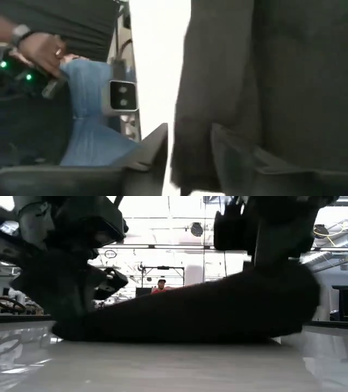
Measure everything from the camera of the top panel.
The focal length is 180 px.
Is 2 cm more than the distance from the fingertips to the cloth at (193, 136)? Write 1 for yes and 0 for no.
1
